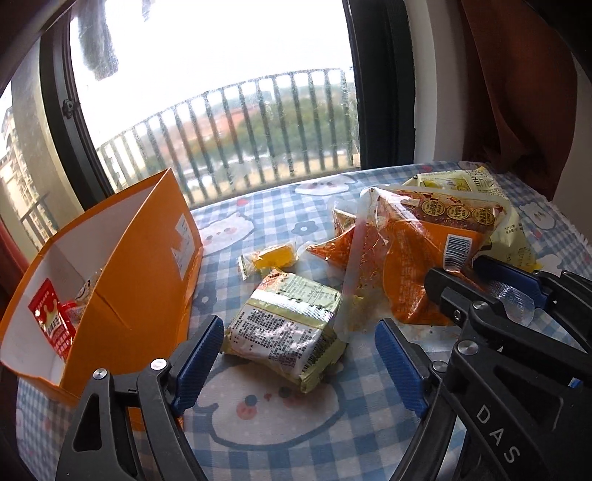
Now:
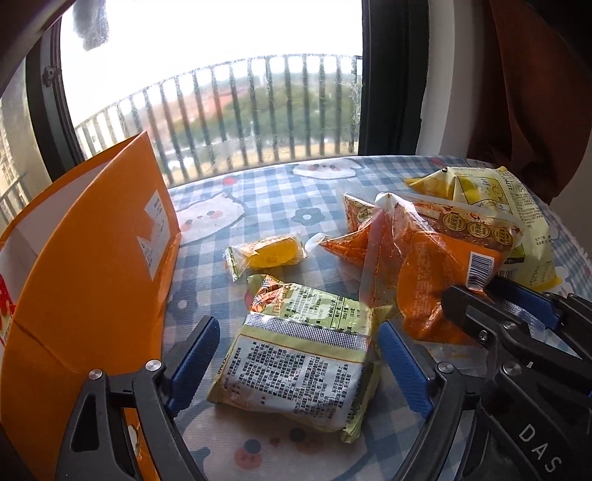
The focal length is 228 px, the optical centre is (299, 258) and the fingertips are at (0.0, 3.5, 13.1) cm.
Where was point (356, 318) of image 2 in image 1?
[328, 300]
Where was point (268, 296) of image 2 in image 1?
[270, 280]
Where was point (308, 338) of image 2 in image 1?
[289, 309]
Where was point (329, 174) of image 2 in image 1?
[325, 191]
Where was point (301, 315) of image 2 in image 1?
[289, 293]
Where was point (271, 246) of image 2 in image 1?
[271, 253]
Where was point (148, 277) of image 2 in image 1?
[179, 278]
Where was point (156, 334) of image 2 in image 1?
[184, 323]
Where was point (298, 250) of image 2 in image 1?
[293, 255]
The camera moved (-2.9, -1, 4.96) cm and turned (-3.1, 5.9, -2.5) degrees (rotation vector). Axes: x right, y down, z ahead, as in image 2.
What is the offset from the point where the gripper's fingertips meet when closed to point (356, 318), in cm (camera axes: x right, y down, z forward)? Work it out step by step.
Match in image 1: (328, 300)
Lens distortion: small
Without the rotation = (328, 300) rotated by (3.1, -5.9, 2.5) degrees = (303, 288)
Shift in x = 303 − 356 = -53 px
Pixels from centre = 303 − 299 = 4 px
Depth = (focal length × move right − pixels from centre × move ahead) / shift = (228 × (-2.9) − 4 × 4.96) / (-53) = (-661.2 − 19.84) / (-53) = -681.04 / (-53) = 12.8 cm
Right of the camera ≈ 3.4 cm
Down from the camera ≈ 3.5 cm
Offset = (right, down, depth) − fingertips = (3.4, 3.5, 12.8) − (0.0, 3.5, 13.1) = (3.4, 0.0, -0.3) cm
Is that point where the fingertips would close? maybe
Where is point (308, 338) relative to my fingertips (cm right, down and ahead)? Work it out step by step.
Match in image 1: (289, 309)
Lens distortion: small
Without the rotation = (289, 309) rotated by (3.1, -5.9, 2.5) degrees = (264, 296)
Shift in x = 264 − 308 = -44 px
Pixels from centre = 264 − 299 = -35 px
Depth = (focal length × move right − pixels from centre × move ahead) / shift = (228 × (-2.9) − (-35) × 4.96) / (-44) = (-661.2 − (-173.6)) / (-44) = -487.6 / (-44) = 11.1 cm
Right of the camera ≈ 0.5 cm
Down from the camera ≈ 4.1 cm
Offset = (right, down, depth) − fingertips = (0.5, 4.1, 11.1) − (0.0, 3.5, 13.1) = (0.5, 0.6, -2.0) cm
Is that point where the fingertips would close? yes
